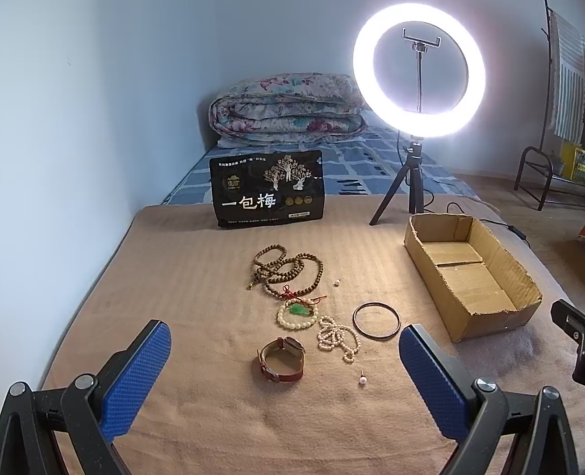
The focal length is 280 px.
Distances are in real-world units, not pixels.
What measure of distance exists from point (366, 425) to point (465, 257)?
14.80 inches

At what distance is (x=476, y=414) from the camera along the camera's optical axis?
5.3 centimetres

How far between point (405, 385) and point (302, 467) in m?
0.154

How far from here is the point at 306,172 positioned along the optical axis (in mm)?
564

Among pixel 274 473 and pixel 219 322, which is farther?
pixel 219 322

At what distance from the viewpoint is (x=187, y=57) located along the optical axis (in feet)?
2.930

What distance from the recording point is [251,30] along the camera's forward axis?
49.82 inches

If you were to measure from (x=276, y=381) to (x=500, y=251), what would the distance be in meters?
0.441

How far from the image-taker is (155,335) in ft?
0.303

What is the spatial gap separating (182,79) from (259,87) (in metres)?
0.329

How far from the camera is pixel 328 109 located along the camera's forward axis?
3.666ft

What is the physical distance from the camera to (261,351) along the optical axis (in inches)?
12.45

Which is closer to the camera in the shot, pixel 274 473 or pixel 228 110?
pixel 274 473

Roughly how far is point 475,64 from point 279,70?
1.319m

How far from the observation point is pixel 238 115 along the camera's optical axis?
1116 millimetres

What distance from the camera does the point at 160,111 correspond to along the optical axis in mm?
739

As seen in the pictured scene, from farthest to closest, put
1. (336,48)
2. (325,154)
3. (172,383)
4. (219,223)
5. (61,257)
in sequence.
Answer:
(336,48) > (325,154) > (219,223) > (61,257) > (172,383)

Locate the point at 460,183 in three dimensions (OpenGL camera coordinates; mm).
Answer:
(583, 192, -817)

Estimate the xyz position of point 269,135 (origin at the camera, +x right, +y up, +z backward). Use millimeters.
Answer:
(-102, 458, -1168)

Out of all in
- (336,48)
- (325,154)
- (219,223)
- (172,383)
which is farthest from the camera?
(336,48)

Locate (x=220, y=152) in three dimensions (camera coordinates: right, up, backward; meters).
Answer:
(-0.320, 0.385, -1.163)

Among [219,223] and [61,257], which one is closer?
[61,257]

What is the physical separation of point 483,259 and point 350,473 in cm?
44.8
